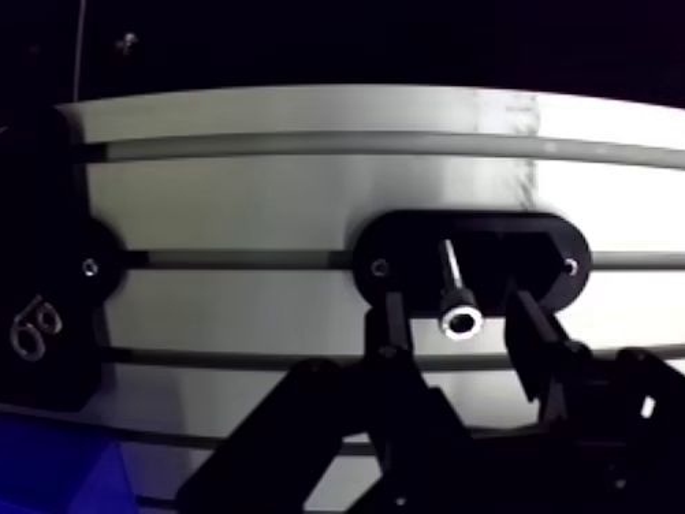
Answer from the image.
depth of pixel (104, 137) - 21 centimeters
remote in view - no
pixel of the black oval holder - (550, 249)
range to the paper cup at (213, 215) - not in this picture
